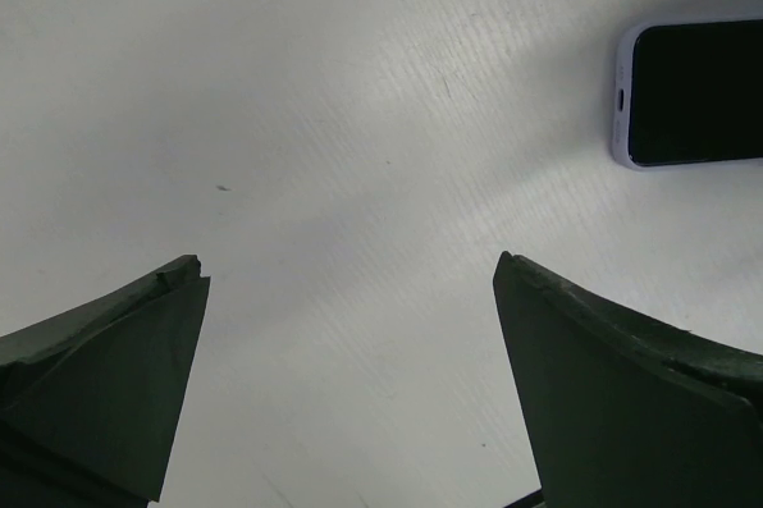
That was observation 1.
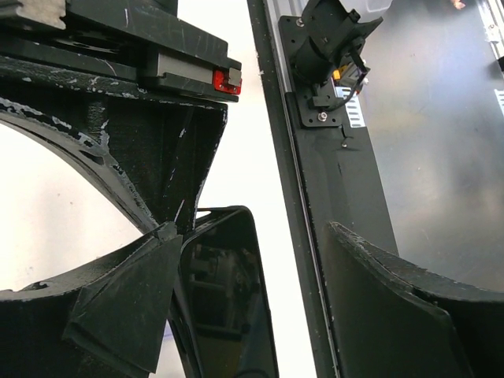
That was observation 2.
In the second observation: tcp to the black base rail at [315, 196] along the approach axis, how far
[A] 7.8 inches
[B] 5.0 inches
[A]
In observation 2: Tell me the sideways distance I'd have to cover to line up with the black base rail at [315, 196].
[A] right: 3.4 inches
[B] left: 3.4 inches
[A]
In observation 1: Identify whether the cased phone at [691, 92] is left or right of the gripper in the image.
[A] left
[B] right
[B]
